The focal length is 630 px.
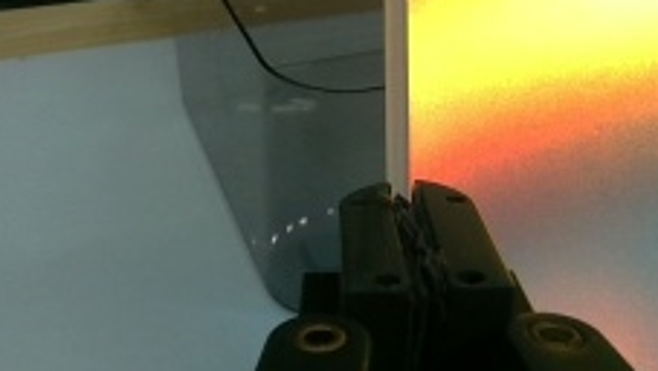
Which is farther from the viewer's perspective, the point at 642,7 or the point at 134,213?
the point at 134,213

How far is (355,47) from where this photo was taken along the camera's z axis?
1.219ft

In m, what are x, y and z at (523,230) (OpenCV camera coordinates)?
(0.031, 0.007, 0.099)

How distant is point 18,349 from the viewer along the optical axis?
0.695 ft

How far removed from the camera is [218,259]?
0.809ft

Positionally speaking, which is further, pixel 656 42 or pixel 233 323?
pixel 233 323

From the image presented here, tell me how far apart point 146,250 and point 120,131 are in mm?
79

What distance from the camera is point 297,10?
397 mm

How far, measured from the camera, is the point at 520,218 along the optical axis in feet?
0.326

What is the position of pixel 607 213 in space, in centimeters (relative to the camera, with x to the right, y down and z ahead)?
(4.4, 0.4, 9.8)

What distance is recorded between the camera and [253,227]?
0.756 ft

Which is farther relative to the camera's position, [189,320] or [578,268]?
[189,320]

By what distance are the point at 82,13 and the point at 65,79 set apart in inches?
3.16

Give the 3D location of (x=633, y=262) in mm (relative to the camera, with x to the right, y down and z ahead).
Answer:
(48, 12, 97)

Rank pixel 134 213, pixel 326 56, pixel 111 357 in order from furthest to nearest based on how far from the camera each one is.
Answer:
1. pixel 326 56
2. pixel 134 213
3. pixel 111 357

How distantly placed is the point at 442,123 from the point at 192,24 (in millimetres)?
168

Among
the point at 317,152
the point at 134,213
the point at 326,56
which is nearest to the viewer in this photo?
the point at 317,152

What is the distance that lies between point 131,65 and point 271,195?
18.4 cm

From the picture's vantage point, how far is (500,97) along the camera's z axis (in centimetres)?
10.1

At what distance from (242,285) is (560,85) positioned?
0.533ft

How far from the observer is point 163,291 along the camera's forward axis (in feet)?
0.765

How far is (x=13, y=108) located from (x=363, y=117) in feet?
0.702

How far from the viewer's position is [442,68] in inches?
3.97
